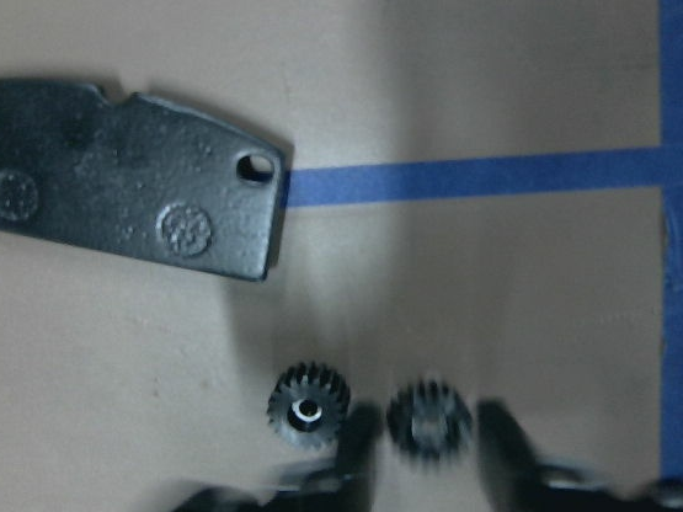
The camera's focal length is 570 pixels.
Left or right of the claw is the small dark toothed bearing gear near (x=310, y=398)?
left
